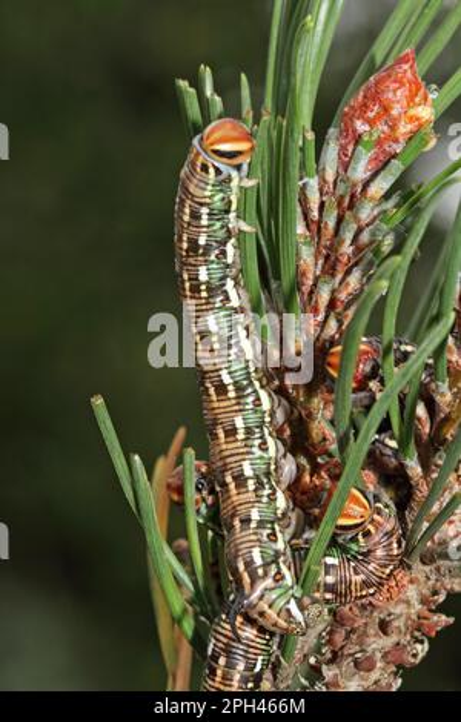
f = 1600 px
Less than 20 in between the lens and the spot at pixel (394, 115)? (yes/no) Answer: yes
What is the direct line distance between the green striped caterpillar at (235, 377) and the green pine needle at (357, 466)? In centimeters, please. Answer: 2.3 cm
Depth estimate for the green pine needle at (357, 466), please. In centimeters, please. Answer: 20.2 cm
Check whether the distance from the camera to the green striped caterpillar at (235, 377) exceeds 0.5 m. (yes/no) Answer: no
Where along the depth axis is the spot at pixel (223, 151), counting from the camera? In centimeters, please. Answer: 20.6 cm
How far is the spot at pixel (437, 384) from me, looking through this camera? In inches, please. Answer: 8.5 in
